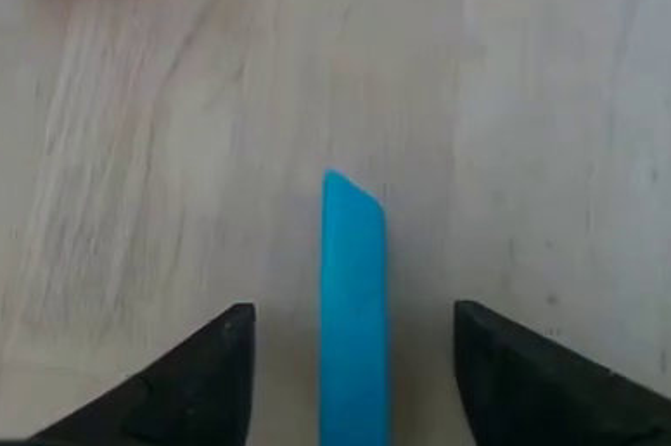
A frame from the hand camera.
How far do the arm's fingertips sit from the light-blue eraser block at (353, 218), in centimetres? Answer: roughly 2.3 cm
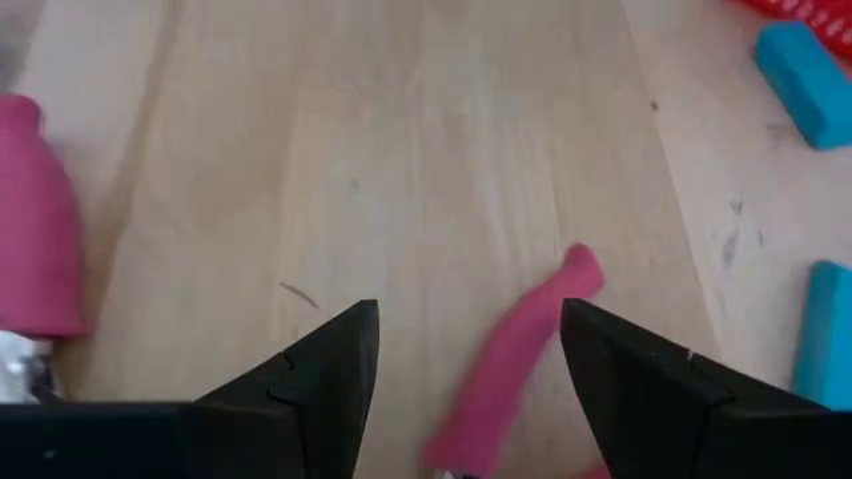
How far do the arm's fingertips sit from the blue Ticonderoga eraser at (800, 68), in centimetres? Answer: roughly 18.0 cm
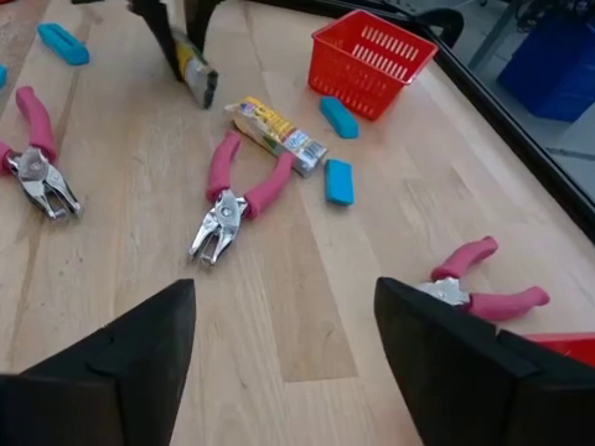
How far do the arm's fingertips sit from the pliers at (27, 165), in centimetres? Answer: roughly 22.3 cm
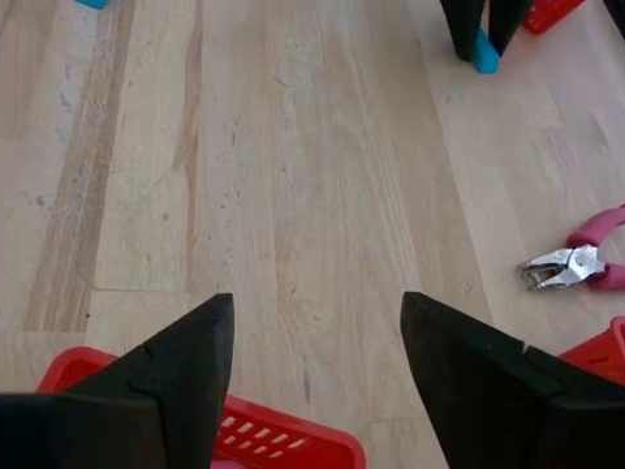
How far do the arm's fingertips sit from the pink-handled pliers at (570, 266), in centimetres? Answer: roughly 25.4 cm
